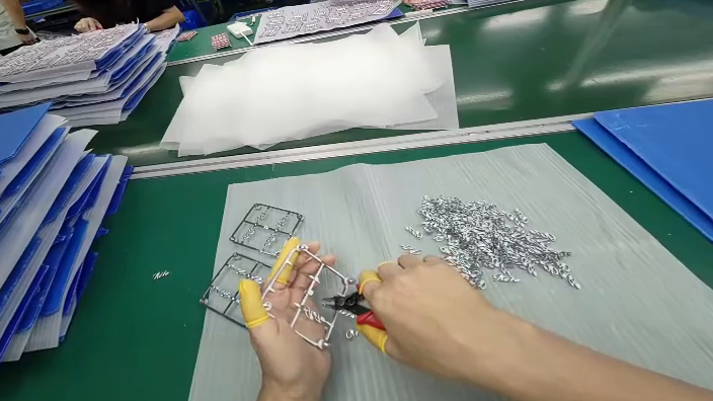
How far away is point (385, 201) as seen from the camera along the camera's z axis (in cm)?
49.2

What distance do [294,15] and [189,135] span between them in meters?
0.824

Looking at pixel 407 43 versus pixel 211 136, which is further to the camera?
pixel 407 43

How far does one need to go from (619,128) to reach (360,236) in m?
0.443

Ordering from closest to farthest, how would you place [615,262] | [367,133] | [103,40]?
[615,262] < [367,133] < [103,40]

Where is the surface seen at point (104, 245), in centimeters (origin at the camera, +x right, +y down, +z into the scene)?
(-41.8, 10.6, 50.0)

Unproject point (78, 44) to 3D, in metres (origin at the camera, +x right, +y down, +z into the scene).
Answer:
(-0.824, -0.588, 0.677)

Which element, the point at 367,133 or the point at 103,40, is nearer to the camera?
the point at 367,133

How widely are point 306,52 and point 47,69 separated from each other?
2.350ft

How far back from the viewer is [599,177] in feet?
1.692

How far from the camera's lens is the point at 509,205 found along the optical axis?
0.488 meters

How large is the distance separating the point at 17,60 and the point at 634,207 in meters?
1.476

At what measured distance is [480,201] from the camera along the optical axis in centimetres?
49.0

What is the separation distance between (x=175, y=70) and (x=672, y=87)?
5.110 feet

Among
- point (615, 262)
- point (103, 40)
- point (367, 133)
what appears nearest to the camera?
point (615, 262)

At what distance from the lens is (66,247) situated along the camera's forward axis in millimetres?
428

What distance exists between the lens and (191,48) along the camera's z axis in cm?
95.2

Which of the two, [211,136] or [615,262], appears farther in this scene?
[211,136]

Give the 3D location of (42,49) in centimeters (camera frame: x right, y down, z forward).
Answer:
(-99.4, -60.6, 70.1)

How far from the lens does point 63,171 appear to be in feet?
1.337

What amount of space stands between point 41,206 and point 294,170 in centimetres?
37.4

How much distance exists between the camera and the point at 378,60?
704 mm

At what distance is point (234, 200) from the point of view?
1.686 ft
